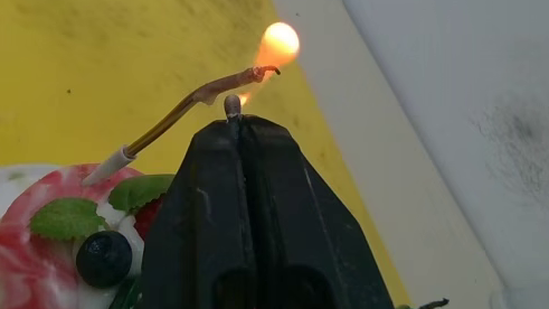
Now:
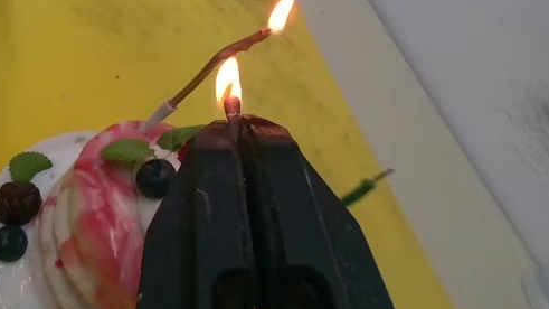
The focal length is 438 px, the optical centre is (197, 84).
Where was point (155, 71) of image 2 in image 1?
[114, 83]
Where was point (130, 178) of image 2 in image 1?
[69, 257]
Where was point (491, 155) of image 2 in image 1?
[461, 167]
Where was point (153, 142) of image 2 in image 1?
[103, 200]
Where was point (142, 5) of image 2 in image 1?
[102, 4]
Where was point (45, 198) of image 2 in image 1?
out of view
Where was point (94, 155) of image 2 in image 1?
[22, 221]
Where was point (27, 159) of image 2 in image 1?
out of view
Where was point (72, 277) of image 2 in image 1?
out of view
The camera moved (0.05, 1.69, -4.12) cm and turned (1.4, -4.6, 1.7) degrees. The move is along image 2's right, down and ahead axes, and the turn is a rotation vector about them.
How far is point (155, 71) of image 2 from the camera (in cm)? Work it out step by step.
Match in image 1: (114, 83)
Lens distortion: small
With the camera's turn undone = (114, 83) rotated by (-1.4, 4.6, -1.7) degrees = (150, 96)
Parallax in y = 96 - 71 = 25 px
Pixels from centre = 96 - 84 = 12 px
Depth = (focal length * move down - pixels from centre * move ahead) / parallax = (438 * 1.69 - 12 * (-4.12)) / 25 = (740.22 - (-49.44)) / 25 = 789.66 / 25 = 31.6 cm
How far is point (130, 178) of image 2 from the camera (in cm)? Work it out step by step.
Match in image 1: (69, 257)
Lens distortion: small
With the camera's turn undone = (69, 257) rotated by (-1.4, 4.6, -1.7) degrees = (111, 269)
Parallax in y = 269 - 178 = 91 px
Pixels from centre = 269 - 84 = 185 px
Depth = (focal length * move down - pixels from centre * move ahead) / parallax = (438 * 1.69 - 185 * (-4.12)) / 91 = (740.22 - (-762.2)) / 91 = 1502.42 / 91 = 16.5 cm
